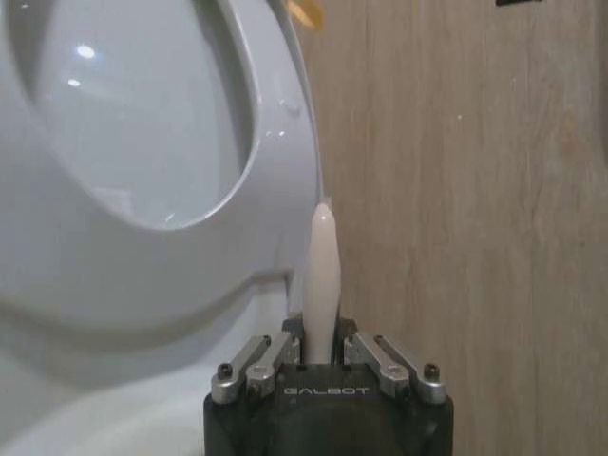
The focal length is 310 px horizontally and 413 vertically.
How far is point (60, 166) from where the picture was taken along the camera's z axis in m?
0.209

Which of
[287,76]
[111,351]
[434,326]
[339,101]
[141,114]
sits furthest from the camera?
[339,101]

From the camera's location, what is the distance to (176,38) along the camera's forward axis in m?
0.342

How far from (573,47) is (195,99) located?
0.518 metres

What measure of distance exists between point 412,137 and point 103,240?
0.526m

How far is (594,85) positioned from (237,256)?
19.79 inches

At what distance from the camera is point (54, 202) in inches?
8.34

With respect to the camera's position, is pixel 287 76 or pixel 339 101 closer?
pixel 287 76

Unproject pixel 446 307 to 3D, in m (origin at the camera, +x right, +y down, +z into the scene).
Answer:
(0.244, 0.097, 0.528)

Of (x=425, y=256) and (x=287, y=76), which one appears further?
(x=425, y=256)

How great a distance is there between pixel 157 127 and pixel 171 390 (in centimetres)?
19.6

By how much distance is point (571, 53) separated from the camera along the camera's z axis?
17.00 inches

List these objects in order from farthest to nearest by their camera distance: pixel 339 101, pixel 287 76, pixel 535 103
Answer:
pixel 339 101 → pixel 535 103 → pixel 287 76

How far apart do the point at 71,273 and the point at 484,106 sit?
57.6 centimetres

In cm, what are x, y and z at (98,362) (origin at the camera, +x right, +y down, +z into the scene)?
(-17.1, 8.1, 25.6)

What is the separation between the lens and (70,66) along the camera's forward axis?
269 millimetres

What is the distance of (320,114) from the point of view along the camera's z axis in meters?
0.764

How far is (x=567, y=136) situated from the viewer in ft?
1.404

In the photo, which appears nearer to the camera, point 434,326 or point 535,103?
point 535,103

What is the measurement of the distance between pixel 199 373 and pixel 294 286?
0.131 meters

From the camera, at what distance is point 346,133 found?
702 millimetres

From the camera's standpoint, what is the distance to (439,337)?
0.534 meters

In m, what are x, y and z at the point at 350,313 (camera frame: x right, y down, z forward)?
(0.098, 0.131, 0.663)
